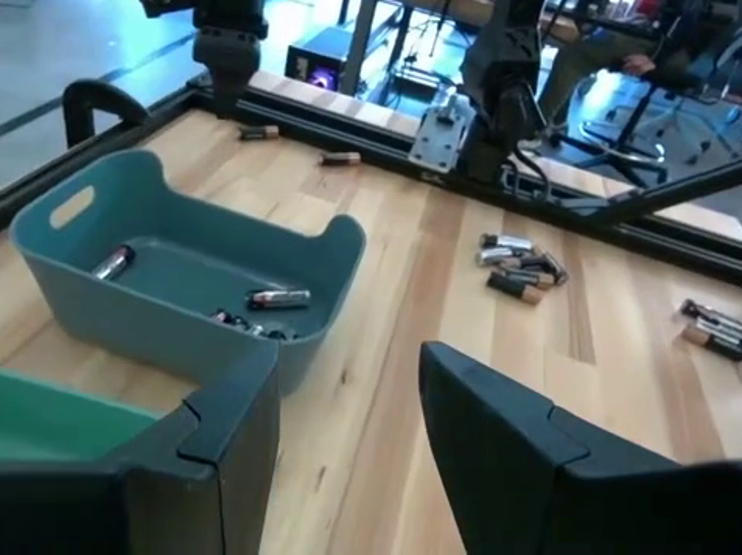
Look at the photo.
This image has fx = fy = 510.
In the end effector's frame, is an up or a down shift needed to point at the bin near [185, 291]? down
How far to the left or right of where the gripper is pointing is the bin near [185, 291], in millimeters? 105 left
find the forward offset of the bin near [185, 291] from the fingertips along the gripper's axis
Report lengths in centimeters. 26.5
